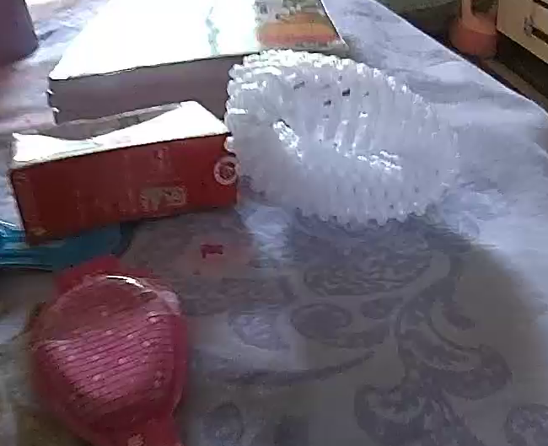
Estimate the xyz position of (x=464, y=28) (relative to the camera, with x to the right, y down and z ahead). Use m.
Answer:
(0.678, -0.685, 1.625)

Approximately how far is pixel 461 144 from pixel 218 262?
128mm

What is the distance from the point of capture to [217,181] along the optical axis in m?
0.178

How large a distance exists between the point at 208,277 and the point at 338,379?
0.055m

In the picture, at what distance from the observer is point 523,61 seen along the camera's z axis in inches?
60.01

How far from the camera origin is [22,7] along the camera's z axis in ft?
1.261

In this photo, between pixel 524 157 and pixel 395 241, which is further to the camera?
pixel 524 157

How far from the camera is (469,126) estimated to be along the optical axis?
23.6 cm

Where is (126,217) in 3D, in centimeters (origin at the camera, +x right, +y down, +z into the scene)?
(-5.1, -0.3, 17.4)

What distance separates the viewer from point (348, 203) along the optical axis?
0.173 metres

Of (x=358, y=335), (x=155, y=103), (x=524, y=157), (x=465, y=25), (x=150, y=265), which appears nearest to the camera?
(x=358, y=335)

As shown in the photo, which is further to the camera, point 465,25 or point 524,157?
point 465,25

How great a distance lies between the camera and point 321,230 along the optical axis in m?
0.180

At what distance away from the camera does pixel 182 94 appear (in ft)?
0.837

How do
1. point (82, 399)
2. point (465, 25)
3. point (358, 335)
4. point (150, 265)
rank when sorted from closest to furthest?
point (82, 399), point (358, 335), point (150, 265), point (465, 25)

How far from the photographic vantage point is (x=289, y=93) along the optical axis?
0.163 metres

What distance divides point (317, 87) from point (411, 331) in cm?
7.9

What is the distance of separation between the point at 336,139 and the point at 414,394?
80 millimetres

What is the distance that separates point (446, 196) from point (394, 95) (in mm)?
47

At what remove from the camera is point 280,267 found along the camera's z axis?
0.546 ft

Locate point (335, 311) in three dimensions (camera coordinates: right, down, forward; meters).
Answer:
(0.018, 0.025, 0.151)

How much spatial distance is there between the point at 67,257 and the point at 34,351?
49 mm
